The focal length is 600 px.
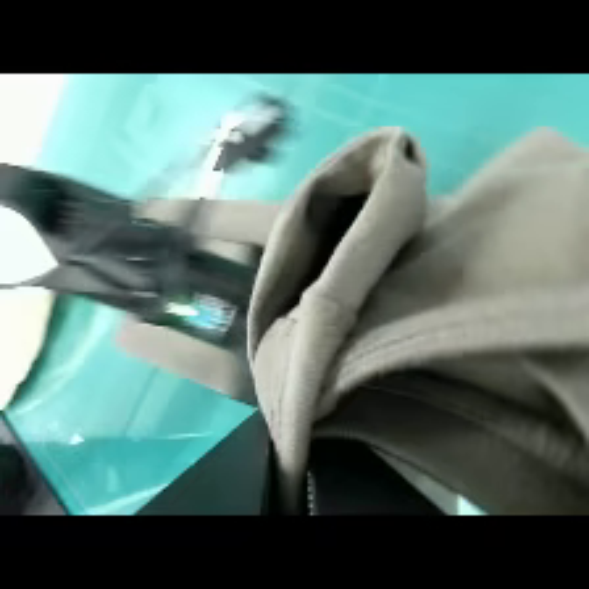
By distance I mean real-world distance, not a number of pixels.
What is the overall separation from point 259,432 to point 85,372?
55.4 cm

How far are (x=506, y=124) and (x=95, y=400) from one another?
1.542 feet

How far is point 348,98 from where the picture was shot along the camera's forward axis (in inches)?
18.77

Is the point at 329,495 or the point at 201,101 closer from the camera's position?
the point at 329,495

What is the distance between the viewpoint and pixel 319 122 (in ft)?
1.621

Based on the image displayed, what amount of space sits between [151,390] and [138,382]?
0.069 ft

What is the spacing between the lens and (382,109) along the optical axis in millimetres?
457

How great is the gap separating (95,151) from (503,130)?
0.453m

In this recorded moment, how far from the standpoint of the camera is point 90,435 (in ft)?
2.132

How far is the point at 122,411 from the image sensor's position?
24.49 inches

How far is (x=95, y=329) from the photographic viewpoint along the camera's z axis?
2.159ft

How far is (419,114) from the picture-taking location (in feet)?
1.435

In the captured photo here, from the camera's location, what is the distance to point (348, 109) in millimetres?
476

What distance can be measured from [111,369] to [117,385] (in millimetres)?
19

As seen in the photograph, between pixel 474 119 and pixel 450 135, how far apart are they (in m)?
0.018

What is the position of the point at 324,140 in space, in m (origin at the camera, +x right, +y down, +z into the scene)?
(0.056, -0.151, 0.489)

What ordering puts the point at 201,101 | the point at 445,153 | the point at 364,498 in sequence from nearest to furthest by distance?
1. the point at 364,498
2. the point at 445,153
3. the point at 201,101

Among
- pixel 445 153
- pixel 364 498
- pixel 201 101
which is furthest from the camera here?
pixel 201 101

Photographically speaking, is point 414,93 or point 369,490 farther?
point 414,93

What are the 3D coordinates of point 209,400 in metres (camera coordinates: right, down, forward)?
(-0.042, 0.068, 0.551)

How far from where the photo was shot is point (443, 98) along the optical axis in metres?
0.426

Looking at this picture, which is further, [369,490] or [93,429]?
[93,429]

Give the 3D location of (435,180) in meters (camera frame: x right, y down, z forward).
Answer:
(0.127, -0.104, 0.426)
